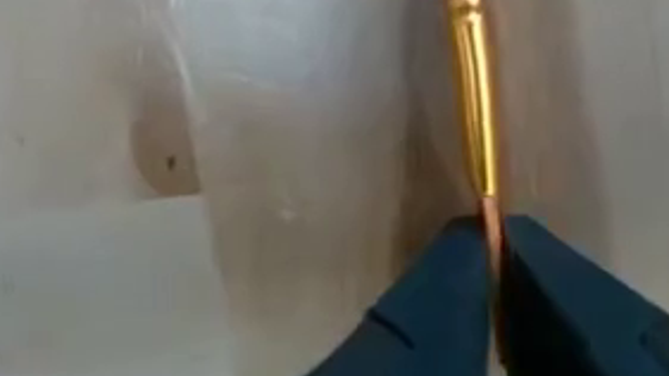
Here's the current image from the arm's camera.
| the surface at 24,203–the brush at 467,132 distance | 63 mm |
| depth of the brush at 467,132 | 100 mm |
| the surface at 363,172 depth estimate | 107 mm |
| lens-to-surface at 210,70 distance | 107 mm |
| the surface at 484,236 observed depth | 98 mm |
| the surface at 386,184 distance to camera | 106 mm |
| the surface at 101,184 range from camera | 114 mm |
